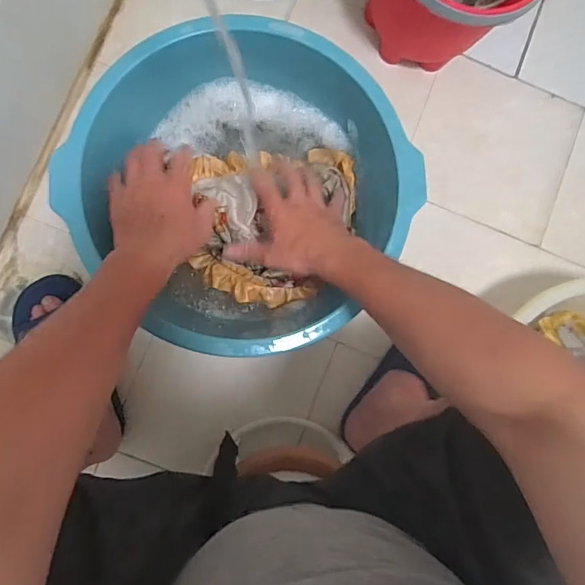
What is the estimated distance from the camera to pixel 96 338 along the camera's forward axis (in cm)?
32.0

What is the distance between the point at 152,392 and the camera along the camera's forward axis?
0.735 m

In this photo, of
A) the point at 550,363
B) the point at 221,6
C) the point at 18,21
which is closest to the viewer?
the point at 550,363

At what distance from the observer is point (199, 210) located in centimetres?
47.6

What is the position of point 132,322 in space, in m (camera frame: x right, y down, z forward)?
(-0.139, 0.024, 0.373)

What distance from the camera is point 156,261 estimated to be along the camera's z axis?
406 mm

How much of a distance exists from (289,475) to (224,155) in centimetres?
43.7

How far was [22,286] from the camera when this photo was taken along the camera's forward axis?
688mm

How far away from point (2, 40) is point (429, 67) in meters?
0.680

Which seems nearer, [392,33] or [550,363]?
[550,363]

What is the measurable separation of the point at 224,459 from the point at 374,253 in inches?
13.17

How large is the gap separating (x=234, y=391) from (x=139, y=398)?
159 millimetres

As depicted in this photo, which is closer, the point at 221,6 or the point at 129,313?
the point at 129,313

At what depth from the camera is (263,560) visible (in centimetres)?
34.4

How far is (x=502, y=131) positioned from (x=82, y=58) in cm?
74.4

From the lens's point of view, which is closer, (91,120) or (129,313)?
(129,313)

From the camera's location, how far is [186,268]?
1.987 feet

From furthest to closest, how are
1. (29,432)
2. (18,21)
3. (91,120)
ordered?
(18,21)
(91,120)
(29,432)

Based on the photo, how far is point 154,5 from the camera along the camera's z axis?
2.352 ft

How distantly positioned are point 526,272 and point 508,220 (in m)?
0.099

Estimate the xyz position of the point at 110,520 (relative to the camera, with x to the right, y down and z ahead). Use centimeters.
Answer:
(-15.2, 18.7, 37.5)

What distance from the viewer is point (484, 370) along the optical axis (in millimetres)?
316

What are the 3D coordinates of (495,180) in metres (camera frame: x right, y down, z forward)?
(0.367, -0.209, 0.801)
